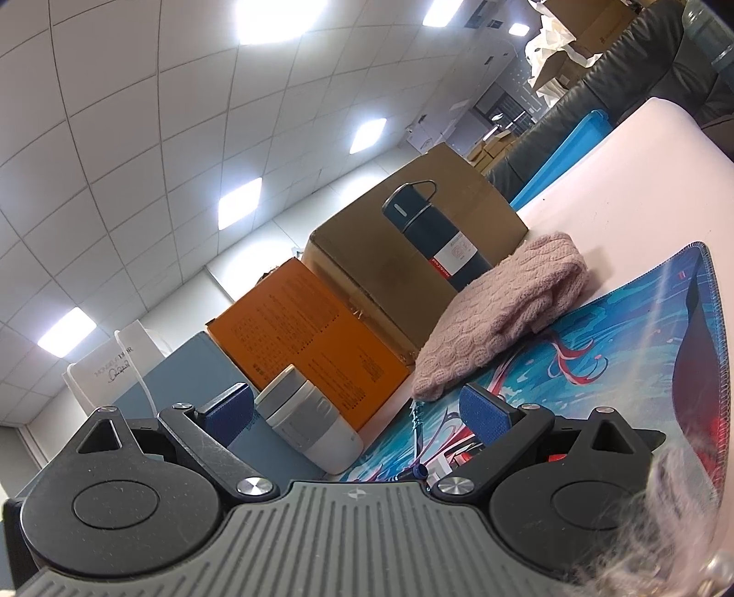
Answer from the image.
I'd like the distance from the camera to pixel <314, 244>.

55 cm

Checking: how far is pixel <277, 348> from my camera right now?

53 cm

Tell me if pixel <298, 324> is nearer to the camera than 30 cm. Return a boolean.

False

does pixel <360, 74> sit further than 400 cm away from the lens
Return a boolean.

False

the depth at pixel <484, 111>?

540 cm

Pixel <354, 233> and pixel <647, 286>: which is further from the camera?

Pixel <354, 233>

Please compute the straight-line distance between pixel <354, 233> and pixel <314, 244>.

7 cm

